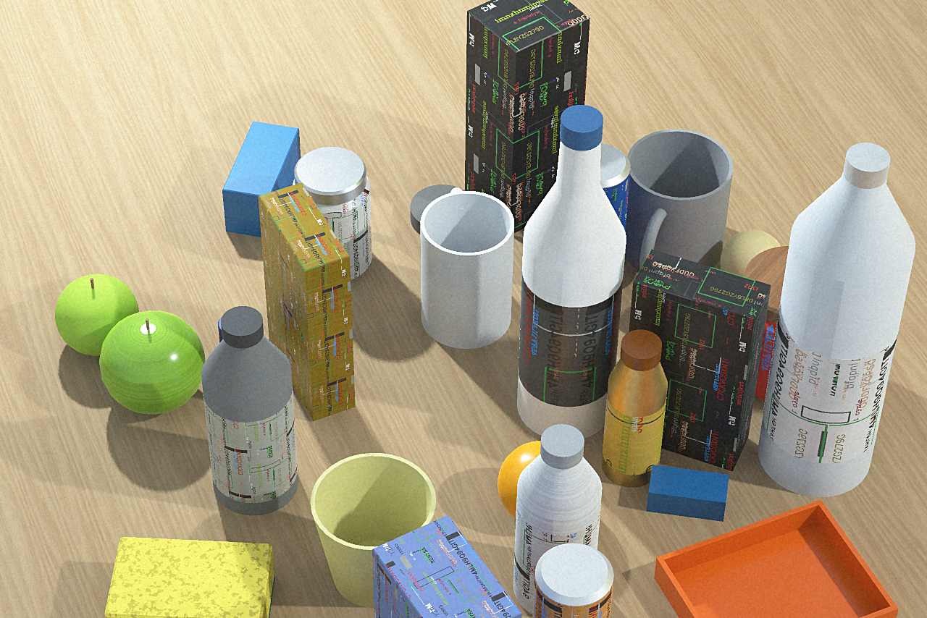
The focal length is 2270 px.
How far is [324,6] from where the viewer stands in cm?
216.6

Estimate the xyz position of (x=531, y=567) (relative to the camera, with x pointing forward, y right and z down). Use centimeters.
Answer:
(162.8, 4.9, 18.6)

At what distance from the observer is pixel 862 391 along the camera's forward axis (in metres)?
1.67

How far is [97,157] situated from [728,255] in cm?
56.9

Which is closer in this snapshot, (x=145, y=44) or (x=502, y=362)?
(x=502, y=362)

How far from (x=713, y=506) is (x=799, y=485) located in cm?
7.4

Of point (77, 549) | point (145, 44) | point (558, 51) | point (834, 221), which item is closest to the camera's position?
point (834, 221)

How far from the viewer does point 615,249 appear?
1659 millimetres

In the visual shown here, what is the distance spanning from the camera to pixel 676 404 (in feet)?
5.70

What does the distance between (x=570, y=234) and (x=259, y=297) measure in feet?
1.17

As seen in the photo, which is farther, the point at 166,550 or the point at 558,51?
the point at 558,51

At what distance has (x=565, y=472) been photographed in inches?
61.76

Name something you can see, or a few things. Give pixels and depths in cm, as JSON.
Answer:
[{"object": "bottle", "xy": [250, 417], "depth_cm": 164.9}]

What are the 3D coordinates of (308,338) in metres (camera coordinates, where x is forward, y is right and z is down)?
(1.728, -0.118, 0.022)

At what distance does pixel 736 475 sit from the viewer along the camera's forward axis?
5.775ft

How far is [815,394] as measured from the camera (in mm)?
1667

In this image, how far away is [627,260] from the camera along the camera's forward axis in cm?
192.6

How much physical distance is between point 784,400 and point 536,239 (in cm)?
22.4
